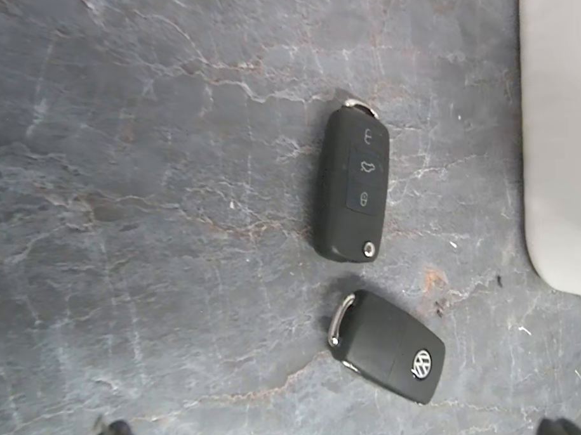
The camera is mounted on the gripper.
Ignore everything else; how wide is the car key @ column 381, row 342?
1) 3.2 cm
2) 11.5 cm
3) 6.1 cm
1
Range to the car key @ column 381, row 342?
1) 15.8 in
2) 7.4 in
2
